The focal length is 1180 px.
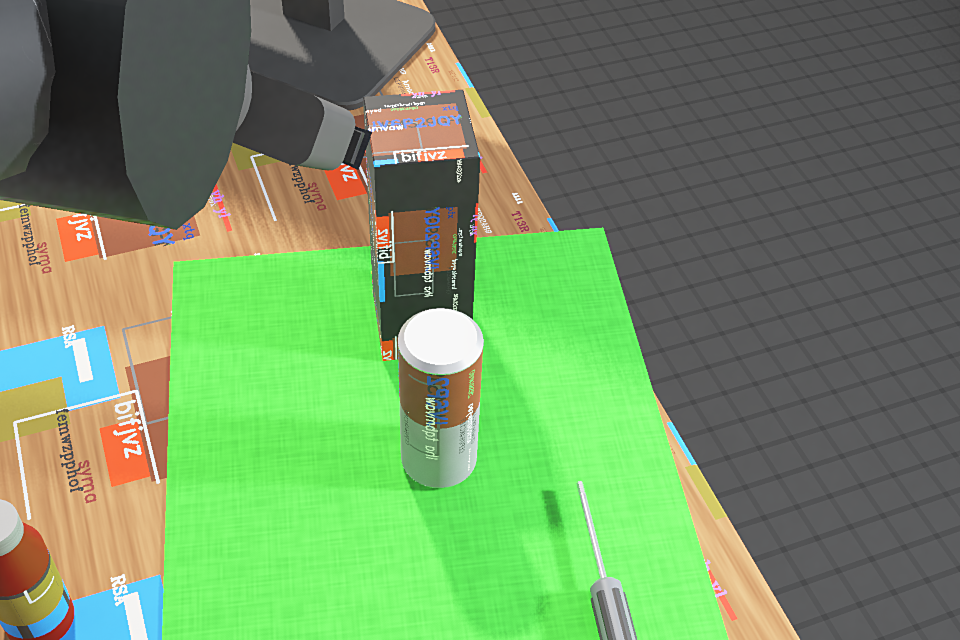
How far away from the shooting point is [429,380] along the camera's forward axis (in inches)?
28.42

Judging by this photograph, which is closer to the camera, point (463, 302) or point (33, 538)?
point (33, 538)

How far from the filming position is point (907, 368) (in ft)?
6.649

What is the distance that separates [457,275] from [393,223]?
0.234 feet

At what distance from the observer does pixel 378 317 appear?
0.880m

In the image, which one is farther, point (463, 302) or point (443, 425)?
point (463, 302)

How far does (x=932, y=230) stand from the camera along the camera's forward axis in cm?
225.4

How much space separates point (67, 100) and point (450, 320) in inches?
18.20

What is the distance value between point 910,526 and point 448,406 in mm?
1302

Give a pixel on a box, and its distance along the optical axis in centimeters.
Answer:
[420,207], 77.4 centimeters

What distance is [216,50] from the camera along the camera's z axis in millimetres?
344

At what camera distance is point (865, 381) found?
2.004 m

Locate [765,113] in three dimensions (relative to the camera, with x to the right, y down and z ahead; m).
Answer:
(0.596, -0.431, 2.468)

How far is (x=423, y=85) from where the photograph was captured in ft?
3.638

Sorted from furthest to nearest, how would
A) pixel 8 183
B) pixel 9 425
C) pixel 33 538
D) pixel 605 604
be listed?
pixel 9 425 → pixel 605 604 → pixel 33 538 → pixel 8 183

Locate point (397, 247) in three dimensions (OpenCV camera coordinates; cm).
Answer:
(-5.6, -4.9, 79.8)

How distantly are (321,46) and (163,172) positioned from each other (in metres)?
0.839

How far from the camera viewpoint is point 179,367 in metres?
0.877
